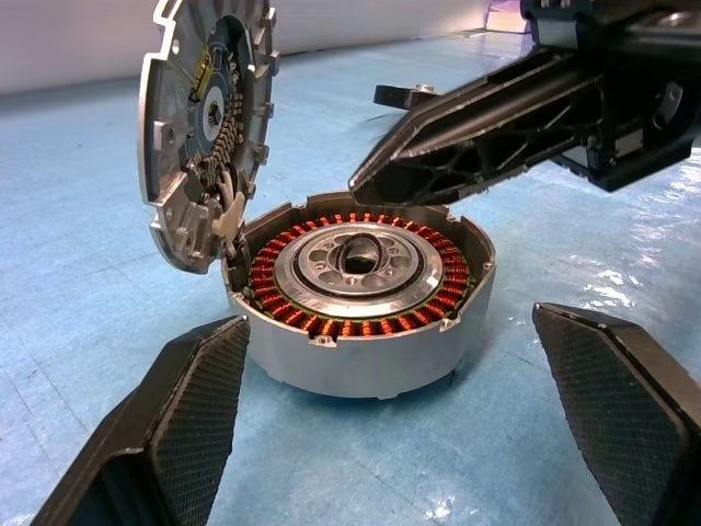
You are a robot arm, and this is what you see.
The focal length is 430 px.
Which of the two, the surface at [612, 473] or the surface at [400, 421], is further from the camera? surface at [400, 421]
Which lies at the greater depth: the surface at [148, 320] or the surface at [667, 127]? surface at [148, 320]
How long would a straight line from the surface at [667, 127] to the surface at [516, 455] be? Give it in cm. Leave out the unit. 10
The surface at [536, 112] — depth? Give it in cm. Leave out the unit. 10
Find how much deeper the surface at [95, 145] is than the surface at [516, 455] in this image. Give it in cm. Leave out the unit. 19
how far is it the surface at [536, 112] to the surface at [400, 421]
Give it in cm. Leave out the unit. 9
